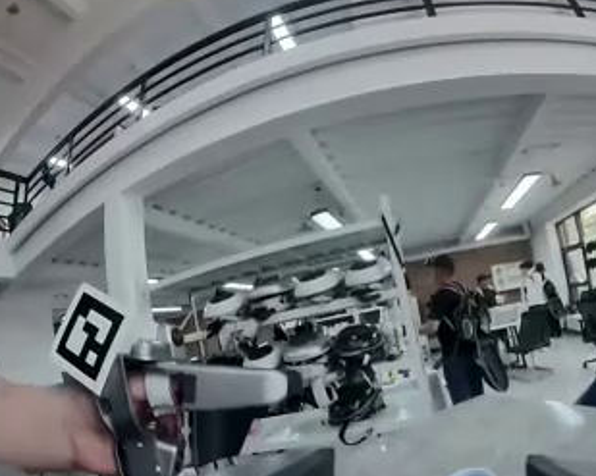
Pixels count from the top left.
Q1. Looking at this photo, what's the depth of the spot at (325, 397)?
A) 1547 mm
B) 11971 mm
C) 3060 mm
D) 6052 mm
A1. A) 1547 mm

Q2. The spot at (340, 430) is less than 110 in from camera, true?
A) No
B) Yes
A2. B) Yes

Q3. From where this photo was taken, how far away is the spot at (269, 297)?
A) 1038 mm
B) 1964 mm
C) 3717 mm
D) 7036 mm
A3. B) 1964 mm

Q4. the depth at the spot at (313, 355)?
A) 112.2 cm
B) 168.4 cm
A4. B) 168.4 cm

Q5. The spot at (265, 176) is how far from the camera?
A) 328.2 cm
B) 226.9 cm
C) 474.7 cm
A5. A) 328.2 cm

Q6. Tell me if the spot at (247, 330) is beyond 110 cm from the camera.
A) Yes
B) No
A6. A) Yes

